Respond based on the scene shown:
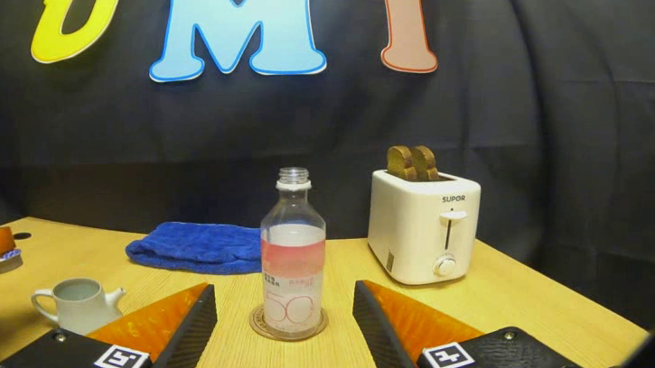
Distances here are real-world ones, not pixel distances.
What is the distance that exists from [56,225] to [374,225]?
0.748m

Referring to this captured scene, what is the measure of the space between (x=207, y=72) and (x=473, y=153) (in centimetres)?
59.7

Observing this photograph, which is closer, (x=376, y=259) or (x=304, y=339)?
(x=304, y=339)

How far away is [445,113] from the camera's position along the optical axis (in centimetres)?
57.6

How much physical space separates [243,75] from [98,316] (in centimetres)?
49.7

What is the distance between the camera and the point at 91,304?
0.173 meters

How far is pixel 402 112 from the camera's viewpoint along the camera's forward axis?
56.0cm

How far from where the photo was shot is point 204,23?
0.453 metres

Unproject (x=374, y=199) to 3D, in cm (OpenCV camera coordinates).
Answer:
(8.4, 3.2, 50.6)

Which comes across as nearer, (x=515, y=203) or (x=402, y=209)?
(x=402, y=209)

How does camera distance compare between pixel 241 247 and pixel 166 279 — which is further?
pixel 241 247

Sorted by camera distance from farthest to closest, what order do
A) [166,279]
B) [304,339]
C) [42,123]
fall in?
[42,123], [166,279], [304,339]

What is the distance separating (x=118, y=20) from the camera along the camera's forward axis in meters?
0.407

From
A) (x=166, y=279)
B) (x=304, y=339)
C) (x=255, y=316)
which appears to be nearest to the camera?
(x=304, y=339)

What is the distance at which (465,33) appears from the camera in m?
0.552

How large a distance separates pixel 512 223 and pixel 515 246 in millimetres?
75

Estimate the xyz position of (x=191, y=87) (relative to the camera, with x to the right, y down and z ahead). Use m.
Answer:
(-0.257, -0.210, 0.474)

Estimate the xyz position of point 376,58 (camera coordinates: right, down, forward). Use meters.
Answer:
(0.108, -0.288, 0.532)

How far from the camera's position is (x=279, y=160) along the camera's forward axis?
534 mm

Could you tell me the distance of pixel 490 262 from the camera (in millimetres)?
419

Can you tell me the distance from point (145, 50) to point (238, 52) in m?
0.204

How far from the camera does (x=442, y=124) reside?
579mm

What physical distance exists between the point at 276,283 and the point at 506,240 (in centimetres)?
62.3
